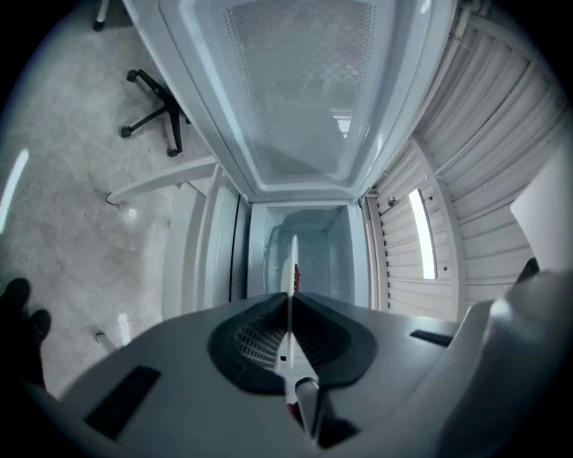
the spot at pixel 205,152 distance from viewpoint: 101.1 cm
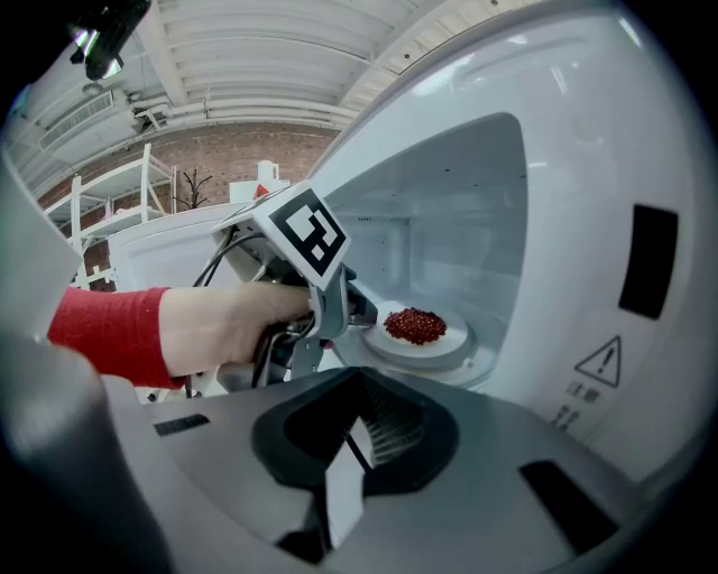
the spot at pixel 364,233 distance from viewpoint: 28.8 cm
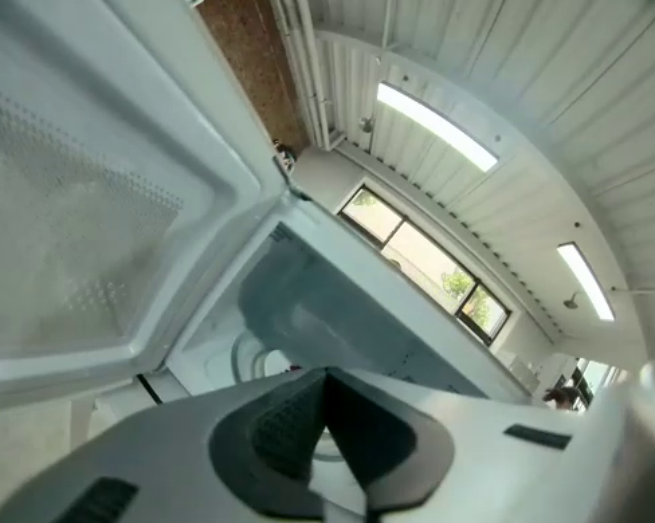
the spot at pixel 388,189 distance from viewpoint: 276.3 cm
